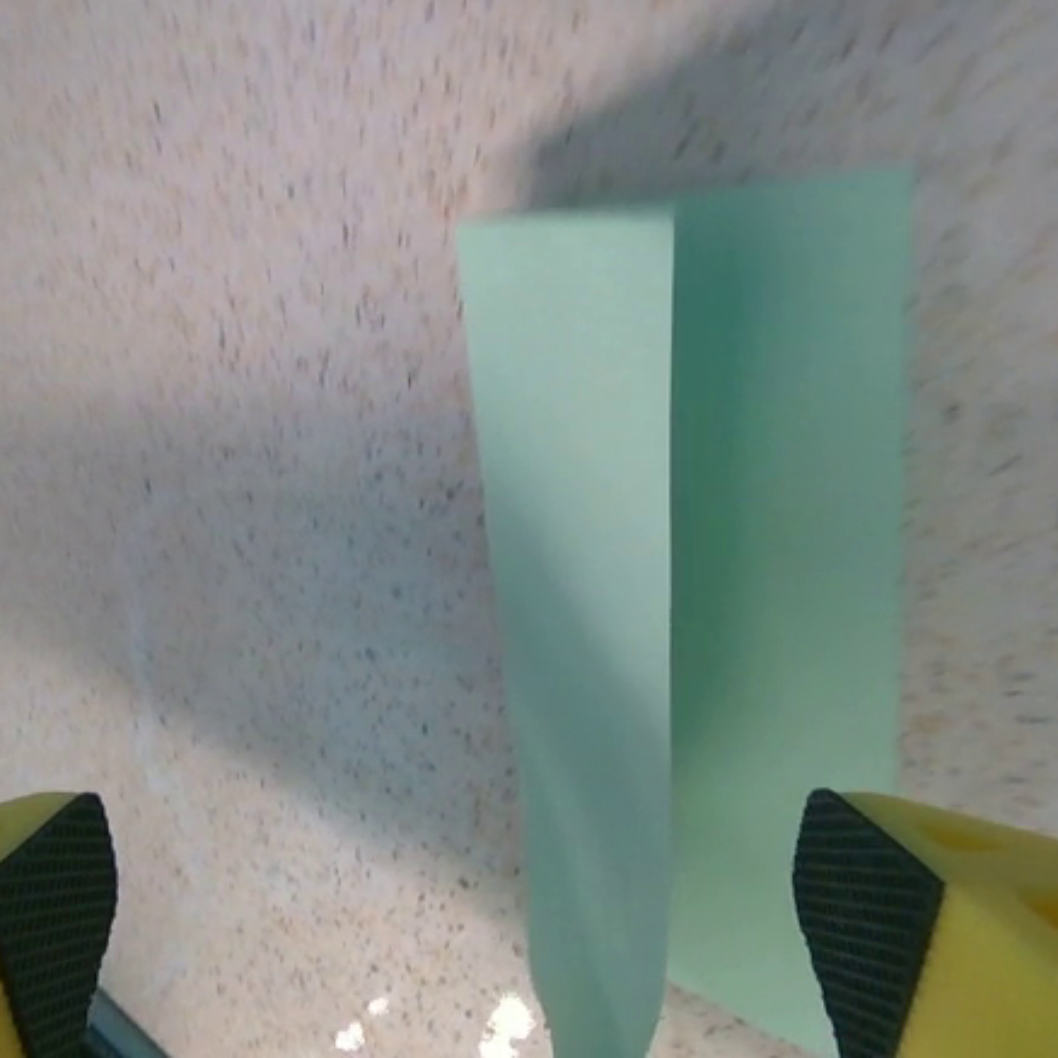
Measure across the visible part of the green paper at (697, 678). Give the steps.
Actual size: about 18.7 cm
Edge pixels: (684, 201), (706, 996)
Size in the image = sqrt((706 - 684)^2 + (996 - 201)^2) = 795 px
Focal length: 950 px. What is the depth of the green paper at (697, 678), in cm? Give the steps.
Distance = focal length * actual size / size in the image = 950 * 18.7 / 795 = 22.3 cm
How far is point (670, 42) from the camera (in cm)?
19.2
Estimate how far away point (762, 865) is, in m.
0.211
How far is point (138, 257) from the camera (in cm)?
35.5
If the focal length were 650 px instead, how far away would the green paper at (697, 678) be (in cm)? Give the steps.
Distance = focal length * actual size / size in the image = 650 * 18.7 / 795 = 15.3 cm
